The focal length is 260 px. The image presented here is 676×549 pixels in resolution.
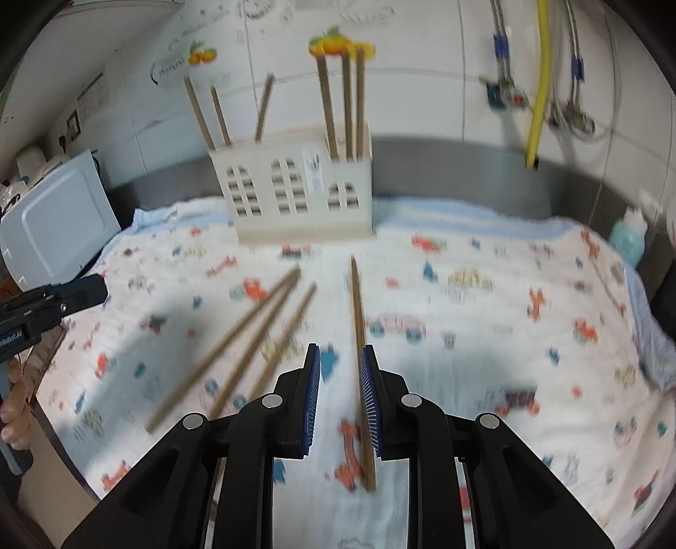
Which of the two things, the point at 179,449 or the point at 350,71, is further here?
the point at 350,71

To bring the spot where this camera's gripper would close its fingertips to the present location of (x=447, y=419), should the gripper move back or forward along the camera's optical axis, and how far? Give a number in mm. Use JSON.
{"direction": "back", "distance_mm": 60}

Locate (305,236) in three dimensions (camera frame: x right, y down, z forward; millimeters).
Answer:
(-41, -66, 332)

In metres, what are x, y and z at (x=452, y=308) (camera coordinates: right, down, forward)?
(0.112, 0.021, 0.236)

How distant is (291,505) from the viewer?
0.407 ft

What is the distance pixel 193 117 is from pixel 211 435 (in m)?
0.528

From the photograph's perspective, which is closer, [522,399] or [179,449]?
[179,449]

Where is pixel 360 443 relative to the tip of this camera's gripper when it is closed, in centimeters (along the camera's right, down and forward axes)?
(1.5, 7.1, 2.7)

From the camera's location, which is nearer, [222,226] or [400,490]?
[400,490]

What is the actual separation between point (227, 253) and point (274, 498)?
30.8cm

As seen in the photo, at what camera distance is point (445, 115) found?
0.309 meters

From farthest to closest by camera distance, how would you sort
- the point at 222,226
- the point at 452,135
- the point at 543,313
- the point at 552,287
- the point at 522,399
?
the point at 222,226
the point at 452,135
the point at 552,287
the point at 543,313
the point at 522,399

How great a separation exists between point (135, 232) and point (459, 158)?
26.54 inches

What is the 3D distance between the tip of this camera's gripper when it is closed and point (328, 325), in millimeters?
107

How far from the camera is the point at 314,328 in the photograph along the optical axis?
0.234 metres

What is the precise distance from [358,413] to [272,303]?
0.473 ft

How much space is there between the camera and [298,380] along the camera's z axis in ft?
0.298

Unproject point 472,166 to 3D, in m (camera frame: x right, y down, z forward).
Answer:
(0.210, -0.189, 0.335)

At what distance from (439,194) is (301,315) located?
0.980ft

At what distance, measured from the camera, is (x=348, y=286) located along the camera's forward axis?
0.271 meters

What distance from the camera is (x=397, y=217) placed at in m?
0.367

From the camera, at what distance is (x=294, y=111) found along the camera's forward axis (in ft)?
1.138

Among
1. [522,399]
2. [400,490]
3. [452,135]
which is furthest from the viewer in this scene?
[452,135]

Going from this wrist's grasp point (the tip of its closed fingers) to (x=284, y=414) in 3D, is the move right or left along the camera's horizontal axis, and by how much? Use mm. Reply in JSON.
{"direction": "left", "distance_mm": 18}

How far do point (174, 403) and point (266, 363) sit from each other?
9.8 cm

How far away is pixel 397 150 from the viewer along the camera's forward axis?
0.348m

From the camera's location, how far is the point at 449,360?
0.644ft
